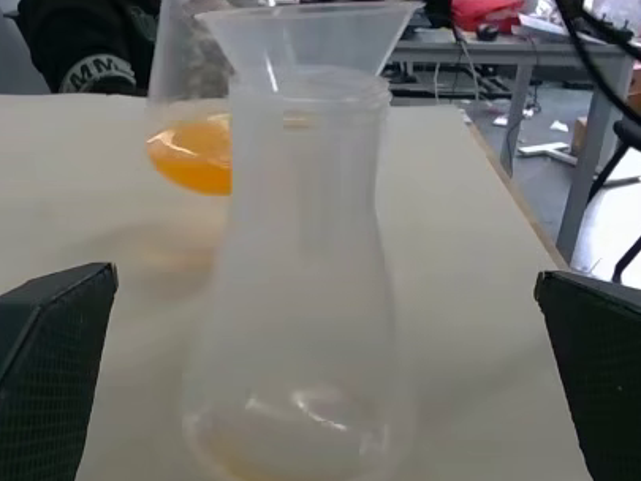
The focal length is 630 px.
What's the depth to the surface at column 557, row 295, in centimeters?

roughly 9.8cm

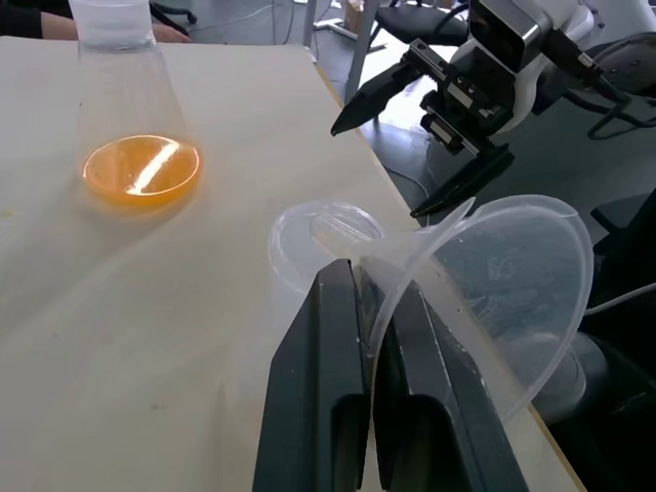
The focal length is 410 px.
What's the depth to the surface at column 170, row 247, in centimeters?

roughly 31.0cm

